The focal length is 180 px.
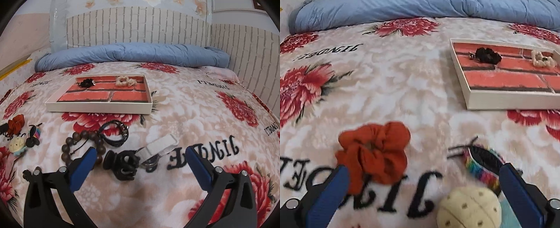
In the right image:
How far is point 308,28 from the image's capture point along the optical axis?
768 millimetres

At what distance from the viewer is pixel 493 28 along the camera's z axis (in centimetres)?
62.2

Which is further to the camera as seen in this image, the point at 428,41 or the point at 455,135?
the point at 428,41

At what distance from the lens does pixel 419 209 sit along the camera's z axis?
0.543ft

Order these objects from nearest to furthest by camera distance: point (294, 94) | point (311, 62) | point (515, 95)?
point (515, 95), point (294, 94), point (311, 62)

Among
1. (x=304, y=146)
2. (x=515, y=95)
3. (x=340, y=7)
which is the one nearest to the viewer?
(x=304, y=146)

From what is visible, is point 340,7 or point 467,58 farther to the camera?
point 340,7

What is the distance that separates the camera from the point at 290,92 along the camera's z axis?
0.341m

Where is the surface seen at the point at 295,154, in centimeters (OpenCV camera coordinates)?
(-18.4, 5.9, 21.8)

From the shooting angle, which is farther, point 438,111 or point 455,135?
point 438,111

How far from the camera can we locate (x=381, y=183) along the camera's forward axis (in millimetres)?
187

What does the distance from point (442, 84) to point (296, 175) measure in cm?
27.9

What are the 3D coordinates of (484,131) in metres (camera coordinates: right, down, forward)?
(0.090, 0.025, 0.242)

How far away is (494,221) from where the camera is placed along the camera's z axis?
0.396 ft

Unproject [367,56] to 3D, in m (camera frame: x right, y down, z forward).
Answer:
(-0.139, -0.152, 0.451)

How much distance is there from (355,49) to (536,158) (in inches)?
20.57

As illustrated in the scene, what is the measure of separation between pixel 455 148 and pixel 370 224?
134mm

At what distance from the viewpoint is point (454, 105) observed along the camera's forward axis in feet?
0.930

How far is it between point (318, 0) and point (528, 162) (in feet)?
4.800

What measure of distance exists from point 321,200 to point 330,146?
174 mm

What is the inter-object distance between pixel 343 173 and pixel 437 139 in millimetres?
149

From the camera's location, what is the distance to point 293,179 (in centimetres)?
18.6

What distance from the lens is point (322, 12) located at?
72.9 cm
